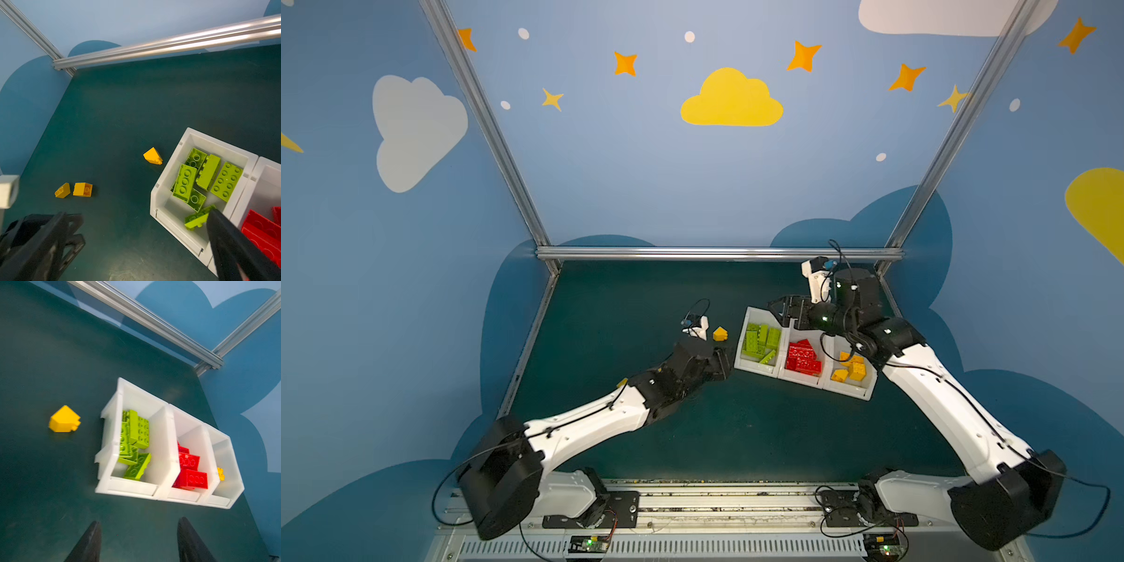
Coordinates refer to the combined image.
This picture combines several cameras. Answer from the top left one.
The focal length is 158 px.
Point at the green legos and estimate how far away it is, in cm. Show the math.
Location: (207, 175)
Edge pixels: (201, 187), (215, 155)
Span in the image = sqrt((215 - 201)**2 + (187 - 155)**2) = 35 px
Real span ~ 6.4 cm
Distance from the camera = focal length * real span / span in the image = 158 * 6.4 / 35 = 28.9 cm
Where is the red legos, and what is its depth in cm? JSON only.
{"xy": [277, 230], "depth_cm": 22.3}
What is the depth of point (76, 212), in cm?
45.2
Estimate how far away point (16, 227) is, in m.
0.20
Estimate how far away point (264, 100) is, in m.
0.34
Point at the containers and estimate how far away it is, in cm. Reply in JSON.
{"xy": [175, 229], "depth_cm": 28.7}
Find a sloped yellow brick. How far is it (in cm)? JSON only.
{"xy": [153, 156], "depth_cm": 37.8}
